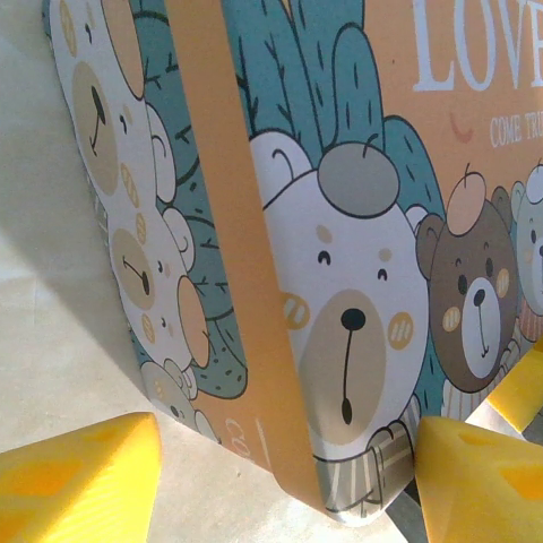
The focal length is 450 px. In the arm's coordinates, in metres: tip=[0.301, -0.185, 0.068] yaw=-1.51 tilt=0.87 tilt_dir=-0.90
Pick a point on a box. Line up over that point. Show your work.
Box: pixel (344, 206)
Where the gripper would land: (168, 392)
Gap right in the image ≈ -0.005 m, ignoring height (the point only appears right of the landing spot because of the viewpoint)
Gap up in the image ≈ 0.046 m
Image right, in the arm's axes = (cos(yaw), sin(yaw)) = (cos(-1.51), sin(-1.51)) = (0.061, -0.998)
Image up, in the arm's axes = (-sin(yaw), cos(yaw)) = (0.998, 0.061)
Move = gap right * image right + gap up * image up = -0.005 * (0.061, -0.998) + 0.046 * (0.998, 0.061) = (0.046, 0.008) m
Target = tip + move = (0.301, -0.185) + (0.046, 0.008) = (0.347, -0.177) m
Distance to move = sqrt(0.046^2 + 0.008^2) = 0.047 m
Lined up already (within 0.02 m)? 0.047 >= 0.02, so no
